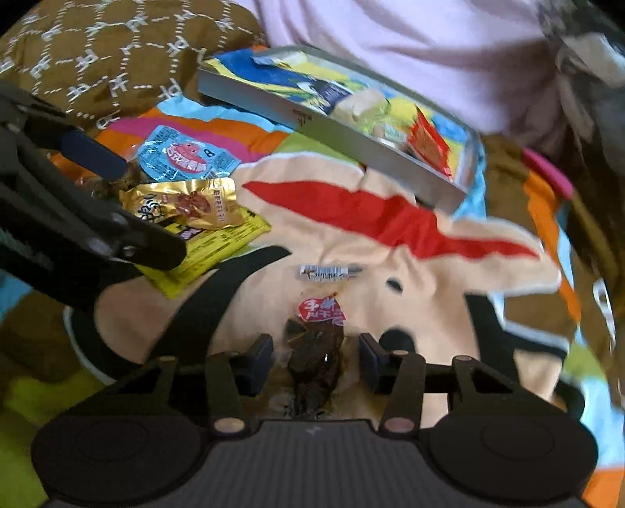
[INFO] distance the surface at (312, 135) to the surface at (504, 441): 30 cm.
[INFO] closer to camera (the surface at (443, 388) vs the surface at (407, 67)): The surface at (443, 388).
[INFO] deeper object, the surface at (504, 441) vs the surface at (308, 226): The surface at (308, 226).
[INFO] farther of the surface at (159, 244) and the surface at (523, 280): The surface at (523, 280).
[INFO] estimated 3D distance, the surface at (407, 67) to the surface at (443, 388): 53 cm.
